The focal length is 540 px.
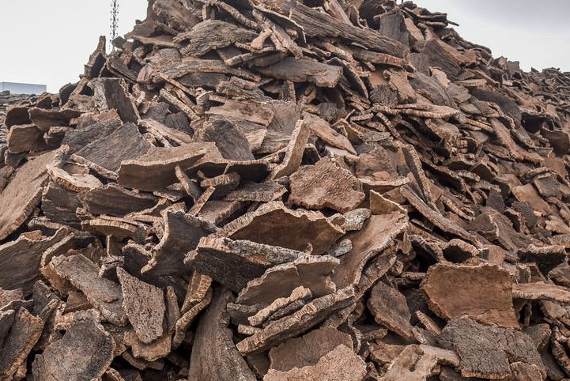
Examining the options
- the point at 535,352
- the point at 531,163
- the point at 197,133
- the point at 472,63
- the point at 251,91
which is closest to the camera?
the point at 535,352

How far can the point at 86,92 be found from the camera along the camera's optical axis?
731cm

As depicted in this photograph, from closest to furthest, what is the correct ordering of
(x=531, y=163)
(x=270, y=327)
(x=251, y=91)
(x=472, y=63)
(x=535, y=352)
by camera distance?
(x=270, y=327) → (x=535, y=352) → (x=251, y=91) → (x=531, y=163) → (x=472, y=63)

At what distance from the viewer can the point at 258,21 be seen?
7805 mm

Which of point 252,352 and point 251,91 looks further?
point 251,91

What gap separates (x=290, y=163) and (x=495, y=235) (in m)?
2.57

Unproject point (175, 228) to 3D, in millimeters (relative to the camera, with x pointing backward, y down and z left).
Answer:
(-3941, 279, 821)

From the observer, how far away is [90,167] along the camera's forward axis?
5364 millimetres

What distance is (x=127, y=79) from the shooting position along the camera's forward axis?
7.67 meters

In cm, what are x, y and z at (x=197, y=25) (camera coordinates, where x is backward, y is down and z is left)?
(-787, -242, 131)

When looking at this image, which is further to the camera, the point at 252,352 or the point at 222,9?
the point at 222,9

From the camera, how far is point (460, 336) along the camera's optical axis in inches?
166

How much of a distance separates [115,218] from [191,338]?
4.28 feet

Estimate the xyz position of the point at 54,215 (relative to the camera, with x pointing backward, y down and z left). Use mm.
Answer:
(-5095, 243, 2274)

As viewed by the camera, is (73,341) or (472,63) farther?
(472,63)

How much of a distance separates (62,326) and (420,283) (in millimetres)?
3013

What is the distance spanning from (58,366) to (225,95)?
4.07 meters

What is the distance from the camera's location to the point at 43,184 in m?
5.44

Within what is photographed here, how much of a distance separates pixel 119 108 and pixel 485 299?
15.0ft

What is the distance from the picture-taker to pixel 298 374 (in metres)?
3.47

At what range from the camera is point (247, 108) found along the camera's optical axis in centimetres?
642

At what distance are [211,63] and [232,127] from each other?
2204 millimetres

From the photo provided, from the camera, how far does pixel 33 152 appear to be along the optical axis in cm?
660
